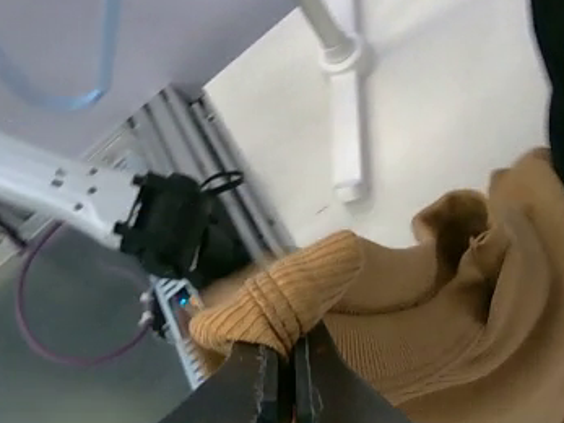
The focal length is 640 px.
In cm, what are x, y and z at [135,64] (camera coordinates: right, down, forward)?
(-19.0, -19.1, 83.9)

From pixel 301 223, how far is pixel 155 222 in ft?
0.55

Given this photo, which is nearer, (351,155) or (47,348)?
(351,155)

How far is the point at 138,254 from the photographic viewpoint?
1.856 ft

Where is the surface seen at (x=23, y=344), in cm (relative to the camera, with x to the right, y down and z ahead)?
(-32.4, 16.6, 79.8)

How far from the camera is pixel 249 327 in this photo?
4.63 inches

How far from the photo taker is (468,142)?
60.2cm

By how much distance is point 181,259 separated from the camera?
0.57 meters

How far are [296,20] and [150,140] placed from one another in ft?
0.80

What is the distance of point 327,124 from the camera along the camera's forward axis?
0.70m

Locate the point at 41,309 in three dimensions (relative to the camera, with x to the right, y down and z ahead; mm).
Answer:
(-306, 125, 810)

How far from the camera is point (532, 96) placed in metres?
0.59

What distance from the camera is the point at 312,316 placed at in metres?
0.12

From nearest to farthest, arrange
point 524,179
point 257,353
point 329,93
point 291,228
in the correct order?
1. point 257,353
2. point 524,179
3. point 291,228
4. point 329,93

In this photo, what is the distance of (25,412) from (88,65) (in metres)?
0.43

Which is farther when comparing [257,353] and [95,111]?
[95,111]

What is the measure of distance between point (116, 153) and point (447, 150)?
1.524 feet

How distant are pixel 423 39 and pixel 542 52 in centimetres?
23.6

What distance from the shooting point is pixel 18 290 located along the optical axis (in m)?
0.85

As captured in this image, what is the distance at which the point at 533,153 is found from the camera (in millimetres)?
508

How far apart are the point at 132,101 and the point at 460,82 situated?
452 millimetres

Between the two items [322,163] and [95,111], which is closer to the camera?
[322,163]

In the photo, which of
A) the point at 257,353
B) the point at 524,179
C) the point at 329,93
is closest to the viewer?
the point at 257,353
